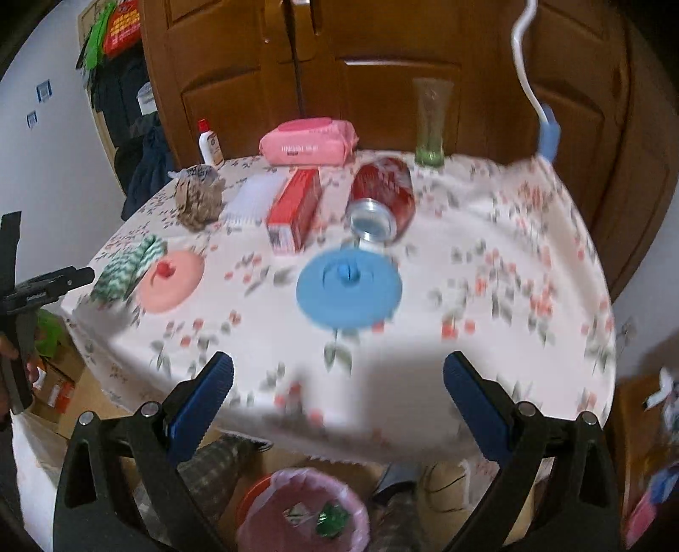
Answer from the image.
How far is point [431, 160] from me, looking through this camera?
About 40.6cm.

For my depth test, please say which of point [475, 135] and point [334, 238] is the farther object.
Point [475, 135].

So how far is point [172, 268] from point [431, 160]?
About 43.8cm.

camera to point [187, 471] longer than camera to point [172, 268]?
Yes.

